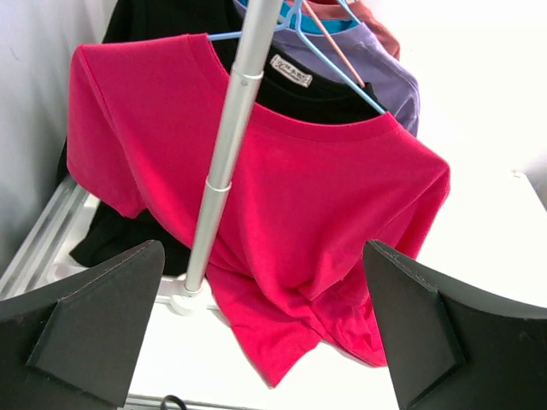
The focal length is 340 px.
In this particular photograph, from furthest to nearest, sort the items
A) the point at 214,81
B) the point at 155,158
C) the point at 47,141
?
the point at 47,141 > the point at 155,158 > the point at 214,81

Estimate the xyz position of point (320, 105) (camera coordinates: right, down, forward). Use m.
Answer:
(0.051, -0.121, 0.387)

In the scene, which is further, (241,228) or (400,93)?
(400,93)

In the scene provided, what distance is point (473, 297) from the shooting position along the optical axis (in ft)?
0.260

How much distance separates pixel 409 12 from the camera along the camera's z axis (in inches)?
26.79

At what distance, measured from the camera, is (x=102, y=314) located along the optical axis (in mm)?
99

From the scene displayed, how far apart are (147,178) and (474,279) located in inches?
25.72

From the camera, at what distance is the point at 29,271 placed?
46.2 centimetres

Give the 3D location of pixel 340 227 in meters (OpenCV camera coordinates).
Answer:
(0.075, 0.021, 0.386)

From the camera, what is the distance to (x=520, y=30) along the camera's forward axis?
0.697 m

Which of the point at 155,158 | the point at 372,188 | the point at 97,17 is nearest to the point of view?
the point at 372,188

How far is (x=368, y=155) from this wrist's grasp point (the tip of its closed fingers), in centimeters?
21.8

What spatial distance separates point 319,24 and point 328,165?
0.637ft

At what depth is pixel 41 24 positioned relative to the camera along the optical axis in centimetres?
50.7

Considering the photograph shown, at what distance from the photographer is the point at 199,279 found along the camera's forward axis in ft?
1.432

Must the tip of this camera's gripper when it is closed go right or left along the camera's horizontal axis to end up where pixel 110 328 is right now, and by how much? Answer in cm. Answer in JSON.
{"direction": "left", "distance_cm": 4.6}

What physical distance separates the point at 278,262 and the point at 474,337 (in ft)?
1.248

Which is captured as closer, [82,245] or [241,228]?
[241,228]

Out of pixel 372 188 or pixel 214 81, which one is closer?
pixel 214 81

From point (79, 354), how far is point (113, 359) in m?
0.020

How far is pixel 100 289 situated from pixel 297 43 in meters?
0.434

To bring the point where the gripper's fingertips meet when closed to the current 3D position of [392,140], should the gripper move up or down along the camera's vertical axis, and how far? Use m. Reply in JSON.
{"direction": "up", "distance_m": 0.082}

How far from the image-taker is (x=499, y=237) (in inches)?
30.89

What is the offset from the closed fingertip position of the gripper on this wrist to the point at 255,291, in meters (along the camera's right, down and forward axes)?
(-0.025, 0.110, 0.362)

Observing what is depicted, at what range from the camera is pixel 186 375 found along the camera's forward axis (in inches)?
17.10

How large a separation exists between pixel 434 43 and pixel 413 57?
0.163 ft

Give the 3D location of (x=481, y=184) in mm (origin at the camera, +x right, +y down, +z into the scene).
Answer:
(556, -66, 893)
